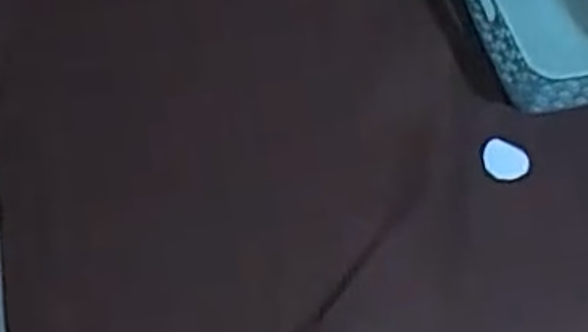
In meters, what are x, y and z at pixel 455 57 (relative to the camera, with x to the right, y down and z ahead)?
(0.139, -0.095, 0.802)

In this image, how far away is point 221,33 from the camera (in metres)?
0.823

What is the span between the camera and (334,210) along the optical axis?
86.6cm

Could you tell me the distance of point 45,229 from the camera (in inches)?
34.29

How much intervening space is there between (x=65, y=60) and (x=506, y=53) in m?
0.393

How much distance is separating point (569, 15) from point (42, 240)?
0.526m

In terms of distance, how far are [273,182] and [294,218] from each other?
3.9 centimetres

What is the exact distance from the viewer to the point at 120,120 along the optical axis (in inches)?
33.68

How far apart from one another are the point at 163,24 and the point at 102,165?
0.150 metres

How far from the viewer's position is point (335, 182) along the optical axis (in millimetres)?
861

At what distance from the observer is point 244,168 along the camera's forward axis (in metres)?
0.867

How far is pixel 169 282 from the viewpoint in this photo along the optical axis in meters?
0.880

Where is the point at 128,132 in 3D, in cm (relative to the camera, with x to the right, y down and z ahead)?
(-15.9, -3.1, 86.0)

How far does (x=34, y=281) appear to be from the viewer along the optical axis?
0.869 metres

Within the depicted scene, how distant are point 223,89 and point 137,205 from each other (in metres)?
0.142

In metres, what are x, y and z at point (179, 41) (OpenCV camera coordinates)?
(-0.105, -0.115, 0.828)

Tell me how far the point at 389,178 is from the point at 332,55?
0.410ft

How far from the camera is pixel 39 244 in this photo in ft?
2.855
